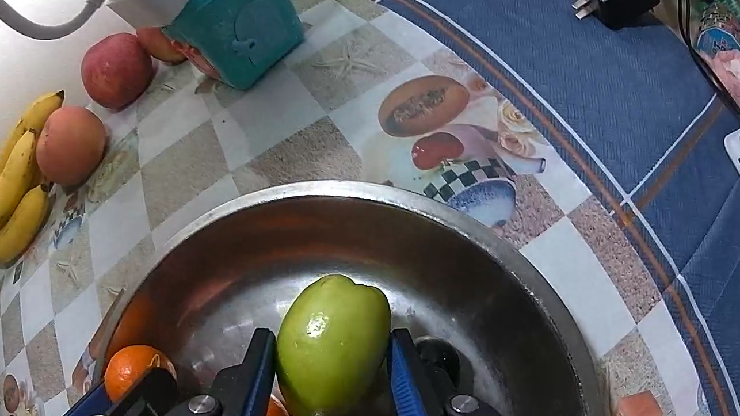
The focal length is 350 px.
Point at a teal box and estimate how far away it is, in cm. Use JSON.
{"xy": [241, 22], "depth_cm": 18.5}
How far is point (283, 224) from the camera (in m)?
0.155
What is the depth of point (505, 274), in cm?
11.2
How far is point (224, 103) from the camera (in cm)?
23.3
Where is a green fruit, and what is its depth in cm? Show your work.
Position in the image: (334, 334)
Edge pixels: (278, 333), (377, 370)
Span in pixels = sqrt((377 - 278)^2 + (370 - 333)^2) = 106 px
Physical span: about 3.5 cm
Distance from the camera = focal length * physical span / span in pixels = 350 * 3.5 / 106 = 11.6 cm
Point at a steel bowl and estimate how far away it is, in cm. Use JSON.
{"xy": [228, 277], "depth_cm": 17.2}
